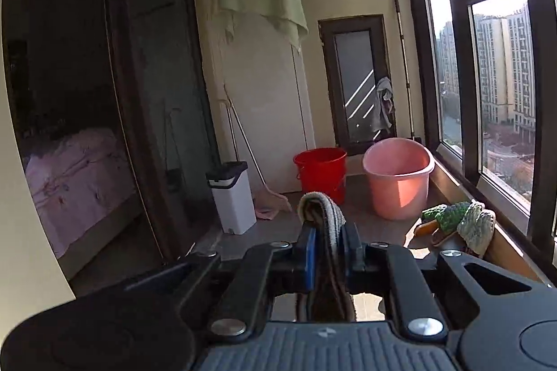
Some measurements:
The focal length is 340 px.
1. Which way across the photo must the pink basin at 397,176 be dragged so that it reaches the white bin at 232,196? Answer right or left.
left
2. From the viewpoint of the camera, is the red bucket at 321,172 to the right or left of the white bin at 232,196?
right
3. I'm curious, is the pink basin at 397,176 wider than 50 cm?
no
